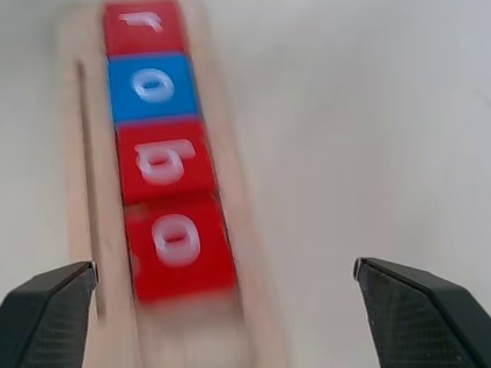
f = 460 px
The depth of the pale wooden tray is 6 in.
